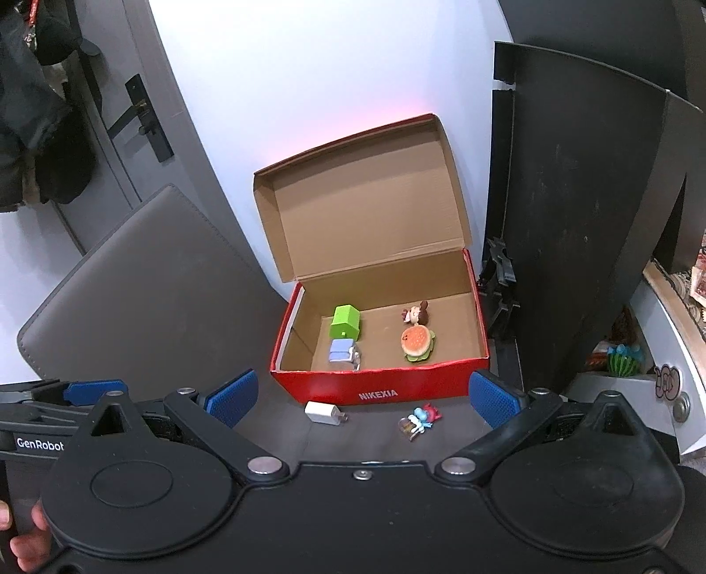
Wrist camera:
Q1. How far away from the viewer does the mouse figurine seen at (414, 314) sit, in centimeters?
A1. 56.6 cm.

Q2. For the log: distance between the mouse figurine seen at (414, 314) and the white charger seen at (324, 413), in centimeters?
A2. 22.4 cm.

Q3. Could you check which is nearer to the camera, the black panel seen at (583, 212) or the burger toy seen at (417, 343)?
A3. The black panel.

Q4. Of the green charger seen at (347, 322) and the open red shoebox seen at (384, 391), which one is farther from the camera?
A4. The green charger.

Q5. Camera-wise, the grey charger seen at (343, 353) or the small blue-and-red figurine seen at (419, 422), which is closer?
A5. The small blue-and-red figurine.

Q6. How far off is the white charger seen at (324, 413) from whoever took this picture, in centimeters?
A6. 47.5 cm.

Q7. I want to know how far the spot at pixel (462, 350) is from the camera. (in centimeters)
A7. 51.7 cm.

